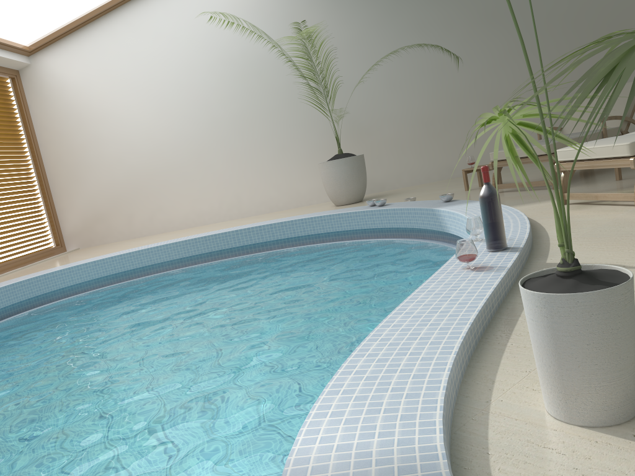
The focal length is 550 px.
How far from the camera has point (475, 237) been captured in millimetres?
3254

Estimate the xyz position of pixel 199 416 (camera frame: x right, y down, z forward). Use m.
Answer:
(-0.51, 0.76, 2.35)

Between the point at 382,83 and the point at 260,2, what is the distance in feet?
7.31

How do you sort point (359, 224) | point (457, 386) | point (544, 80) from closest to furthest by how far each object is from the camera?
point (544, 80) → point (457, 386) → point (359, 224)

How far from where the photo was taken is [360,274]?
4.42 metres

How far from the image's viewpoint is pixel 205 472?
1889mm

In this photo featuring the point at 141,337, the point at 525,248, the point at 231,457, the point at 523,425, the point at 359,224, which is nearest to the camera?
the point at 523,425

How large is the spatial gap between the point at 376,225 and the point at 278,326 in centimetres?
263

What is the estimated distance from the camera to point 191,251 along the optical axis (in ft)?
21.5

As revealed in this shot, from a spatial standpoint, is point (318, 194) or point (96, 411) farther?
point (318, 194)

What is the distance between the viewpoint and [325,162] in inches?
297

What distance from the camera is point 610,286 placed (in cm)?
123

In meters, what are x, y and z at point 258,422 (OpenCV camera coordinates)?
(-0.23, 0.73, 2.18)

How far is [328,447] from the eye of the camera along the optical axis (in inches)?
48.7

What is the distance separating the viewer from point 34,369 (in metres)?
3.55

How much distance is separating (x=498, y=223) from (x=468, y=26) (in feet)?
21.0

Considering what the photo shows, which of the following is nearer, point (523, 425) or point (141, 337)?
point (523, 425)

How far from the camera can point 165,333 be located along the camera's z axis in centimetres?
379

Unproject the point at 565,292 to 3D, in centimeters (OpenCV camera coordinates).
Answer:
(55, 12, 123)

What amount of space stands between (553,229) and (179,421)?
2.49 meters

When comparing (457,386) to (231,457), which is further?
(231,457)

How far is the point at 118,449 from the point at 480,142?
24.5ft

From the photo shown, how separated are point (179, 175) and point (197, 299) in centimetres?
465
